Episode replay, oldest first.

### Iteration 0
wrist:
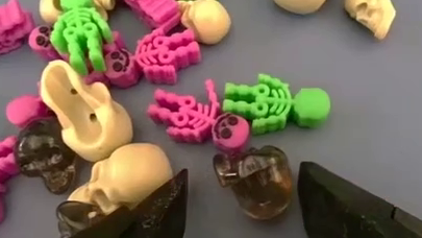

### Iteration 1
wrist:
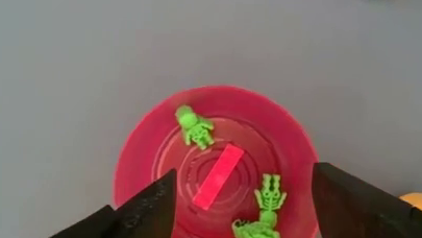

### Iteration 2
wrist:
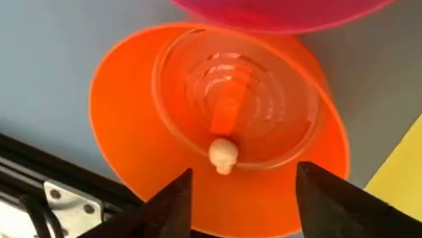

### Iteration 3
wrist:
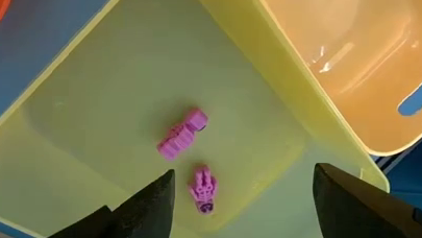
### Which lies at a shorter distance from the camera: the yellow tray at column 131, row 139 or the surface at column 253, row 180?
The yellow tray at column 131, row 139

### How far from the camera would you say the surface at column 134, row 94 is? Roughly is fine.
About 19 centimeters

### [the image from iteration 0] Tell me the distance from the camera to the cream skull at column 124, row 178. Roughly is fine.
About 10 centimeters

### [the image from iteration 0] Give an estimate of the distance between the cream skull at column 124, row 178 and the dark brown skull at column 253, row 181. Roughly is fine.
About 4 centimeters

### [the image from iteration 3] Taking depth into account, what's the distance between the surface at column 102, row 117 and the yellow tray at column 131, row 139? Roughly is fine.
About 2 centimeters

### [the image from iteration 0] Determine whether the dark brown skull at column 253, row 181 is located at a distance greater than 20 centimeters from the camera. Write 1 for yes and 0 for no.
0

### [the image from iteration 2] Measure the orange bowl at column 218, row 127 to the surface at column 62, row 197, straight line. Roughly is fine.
About 15 centimeters

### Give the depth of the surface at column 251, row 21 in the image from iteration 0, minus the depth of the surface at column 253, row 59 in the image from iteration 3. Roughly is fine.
-7 centimeters

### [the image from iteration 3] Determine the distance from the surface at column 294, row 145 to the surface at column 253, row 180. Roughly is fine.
About 4 centimeters

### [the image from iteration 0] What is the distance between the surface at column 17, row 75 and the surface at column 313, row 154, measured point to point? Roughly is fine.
About 11 centimeters

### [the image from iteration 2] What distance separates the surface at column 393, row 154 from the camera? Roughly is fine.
About 17 centimeters

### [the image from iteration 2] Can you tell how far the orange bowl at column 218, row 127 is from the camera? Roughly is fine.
About 20 centimeters

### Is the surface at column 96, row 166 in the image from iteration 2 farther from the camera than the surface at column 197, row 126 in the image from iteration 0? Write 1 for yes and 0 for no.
1

